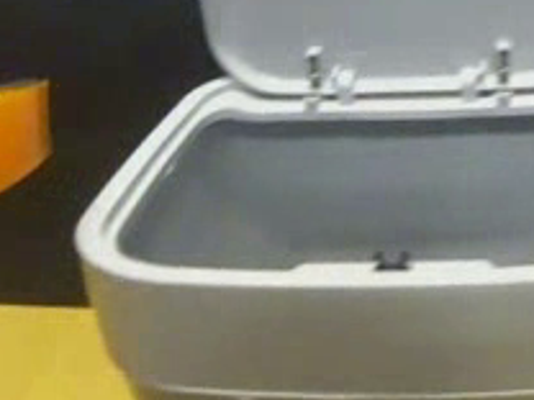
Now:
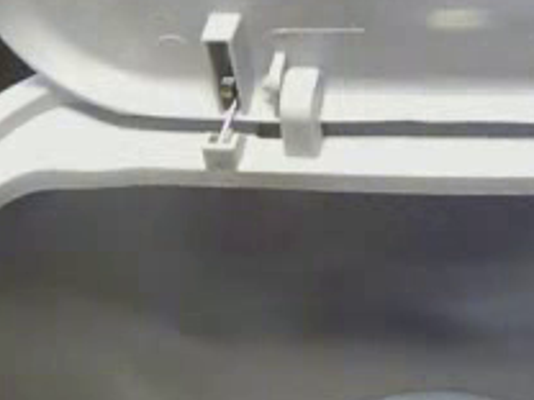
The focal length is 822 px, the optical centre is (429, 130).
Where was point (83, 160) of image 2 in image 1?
[246, 107]
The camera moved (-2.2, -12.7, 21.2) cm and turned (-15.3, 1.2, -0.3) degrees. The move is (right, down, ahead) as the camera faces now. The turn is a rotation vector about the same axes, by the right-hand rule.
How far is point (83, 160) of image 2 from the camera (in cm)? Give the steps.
In image 1: (246, 107)
Lens distortion: too large to triangulate
Estimated depth: about 17.1 cm
